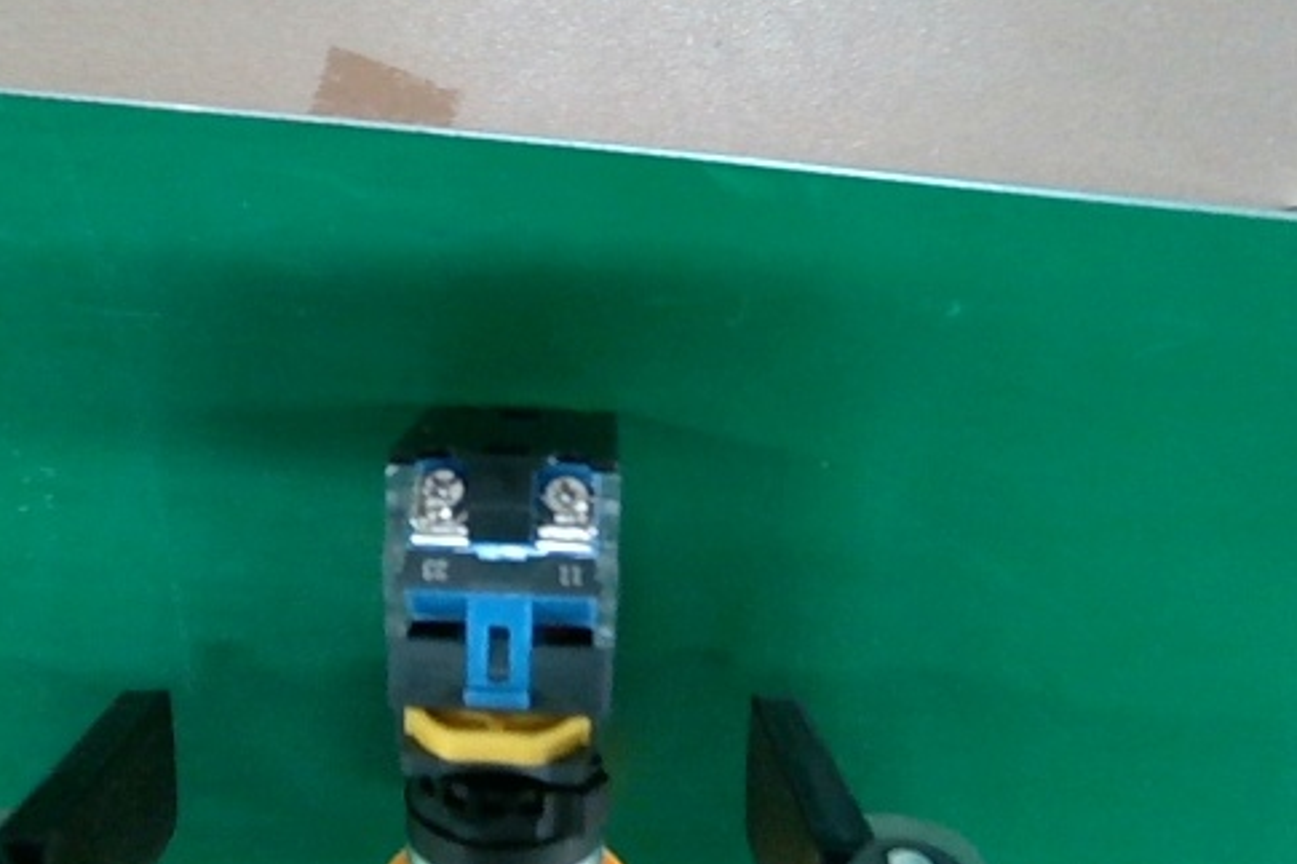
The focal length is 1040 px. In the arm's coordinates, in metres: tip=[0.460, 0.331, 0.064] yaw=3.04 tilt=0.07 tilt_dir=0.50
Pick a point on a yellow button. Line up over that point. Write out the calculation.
Yellow button: at (498, 734)
Spot straight below the gripper: (470, 728)
Offset right in the picture ≈ 0.008 m
Offset up in the picture ≈ 0.015 m
Picture right, in the arm's axes = (cos(yaw), sin(yaw)) = (cos(3.04), sin(3.04)) = (-0.995, 0.101)
Picture up, in the arm's axes = (-sin(yaw), cos(yaw)) = (-0.101, -0.995)
Move = offset right × picture right + offset up × picture up = 0.008 × (-0.995, 0.101) + 0.015 × (-0.101, -0.995) = (-0.009, -0.014) m
Goal = tip + move = (0.460, 0.331) + (-0.009, -0.014) = (0.451, 0.317) m
Length of the move = √((-0.009)² + (-0.014)²) = 0.017 m
Already lined up (within 0.02 m)? 0.017 < 0.02, so yes
